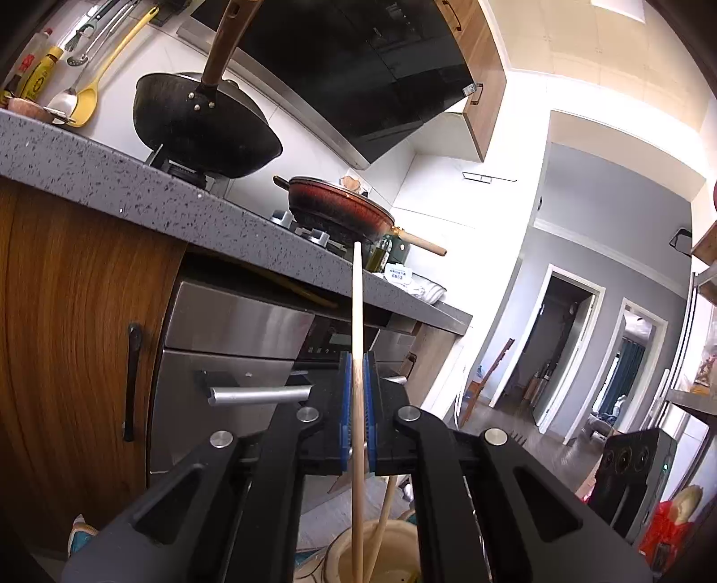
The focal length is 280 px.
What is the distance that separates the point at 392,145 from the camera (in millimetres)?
977

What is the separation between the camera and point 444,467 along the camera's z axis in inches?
2.22

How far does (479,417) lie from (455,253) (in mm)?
2236

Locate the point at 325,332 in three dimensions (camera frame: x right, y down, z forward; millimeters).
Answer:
(-46, 59, 421)

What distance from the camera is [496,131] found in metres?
1.087

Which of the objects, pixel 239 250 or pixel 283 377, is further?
pixel 283 377

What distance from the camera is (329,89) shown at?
27.90 inches

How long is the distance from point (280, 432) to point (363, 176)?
120.2cm

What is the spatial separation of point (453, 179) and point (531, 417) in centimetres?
387.6

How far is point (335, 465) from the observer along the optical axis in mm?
65

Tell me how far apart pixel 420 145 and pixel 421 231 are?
0.477 meters

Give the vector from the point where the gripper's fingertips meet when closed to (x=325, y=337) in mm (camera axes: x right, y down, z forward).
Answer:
(-45, 32, 295)

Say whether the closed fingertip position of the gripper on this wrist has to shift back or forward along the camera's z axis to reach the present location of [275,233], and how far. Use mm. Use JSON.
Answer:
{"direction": "forward", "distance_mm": 127}

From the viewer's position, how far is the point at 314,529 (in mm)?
661

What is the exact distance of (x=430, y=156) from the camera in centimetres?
128.6

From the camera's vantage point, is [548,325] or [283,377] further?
[548,325]

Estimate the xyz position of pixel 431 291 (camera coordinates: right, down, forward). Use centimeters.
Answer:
(28.6, -0.9, 100.0)

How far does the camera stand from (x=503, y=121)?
1065mm

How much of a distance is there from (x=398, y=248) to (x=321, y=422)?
43.17 inches

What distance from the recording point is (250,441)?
6.9 centimetres

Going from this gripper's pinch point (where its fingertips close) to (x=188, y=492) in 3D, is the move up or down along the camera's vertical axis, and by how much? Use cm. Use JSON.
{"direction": "down", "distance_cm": 1.7}

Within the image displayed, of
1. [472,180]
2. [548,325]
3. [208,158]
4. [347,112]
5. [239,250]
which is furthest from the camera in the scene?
[548,325]

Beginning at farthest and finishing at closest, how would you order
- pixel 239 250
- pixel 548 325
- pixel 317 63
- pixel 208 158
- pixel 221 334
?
pixel 548 325, pixel 317 63, pixel 208 158, pixel 221 334, pixel 239 250

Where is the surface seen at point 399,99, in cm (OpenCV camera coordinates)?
(16.0, -70.3, 80.9)

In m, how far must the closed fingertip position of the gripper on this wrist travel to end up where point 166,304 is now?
0.203

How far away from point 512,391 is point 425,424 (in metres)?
5.312
